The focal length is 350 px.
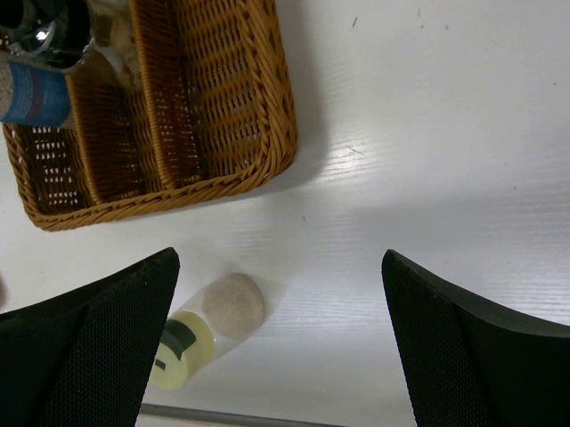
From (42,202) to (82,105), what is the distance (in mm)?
119

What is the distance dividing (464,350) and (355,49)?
9.82 inches

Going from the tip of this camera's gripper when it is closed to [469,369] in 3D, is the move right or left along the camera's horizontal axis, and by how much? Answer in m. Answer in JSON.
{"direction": "right", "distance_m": 0.044}

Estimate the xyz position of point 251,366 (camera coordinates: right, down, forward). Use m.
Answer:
(-0.041, 0.156, 0.348)

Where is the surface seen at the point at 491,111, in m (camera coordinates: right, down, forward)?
(0.139, -0.070, 0.243)

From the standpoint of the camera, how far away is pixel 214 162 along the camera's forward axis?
0.32 metres

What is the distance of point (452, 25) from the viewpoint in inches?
9.61

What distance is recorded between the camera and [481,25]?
0.24 meters

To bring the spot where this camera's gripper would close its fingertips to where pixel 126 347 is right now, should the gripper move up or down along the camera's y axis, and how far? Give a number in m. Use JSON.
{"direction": "down", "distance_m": 0.022}

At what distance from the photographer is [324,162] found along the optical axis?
0.958 ft

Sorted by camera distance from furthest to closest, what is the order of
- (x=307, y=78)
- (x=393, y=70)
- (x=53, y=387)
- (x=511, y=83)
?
(x=307, y=78)
(x=393, y=70)
(x=511, y=83)
(x=53, y=387)

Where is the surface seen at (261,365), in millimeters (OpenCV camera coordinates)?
(-31, 152, 343)

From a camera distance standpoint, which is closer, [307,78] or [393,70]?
[393,70]

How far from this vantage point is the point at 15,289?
18.83 inches

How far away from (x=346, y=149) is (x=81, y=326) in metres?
0.24

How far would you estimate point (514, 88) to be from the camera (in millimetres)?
236

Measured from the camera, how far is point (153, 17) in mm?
289

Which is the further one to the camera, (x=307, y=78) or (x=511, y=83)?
(x=307, y=78)

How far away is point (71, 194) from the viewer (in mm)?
384

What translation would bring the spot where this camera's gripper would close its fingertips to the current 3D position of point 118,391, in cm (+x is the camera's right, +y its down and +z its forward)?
(-4.4, 3.3, -5.1)

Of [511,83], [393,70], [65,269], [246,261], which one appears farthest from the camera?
[65,269]

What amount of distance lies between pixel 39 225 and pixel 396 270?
36.1cm

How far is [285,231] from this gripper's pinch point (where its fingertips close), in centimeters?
16.5

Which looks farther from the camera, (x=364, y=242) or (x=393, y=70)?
(x=364, y=242)

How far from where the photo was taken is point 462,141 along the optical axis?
25.2 centimetres

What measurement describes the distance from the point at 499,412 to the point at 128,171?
1.165ft

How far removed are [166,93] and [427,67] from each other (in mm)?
208
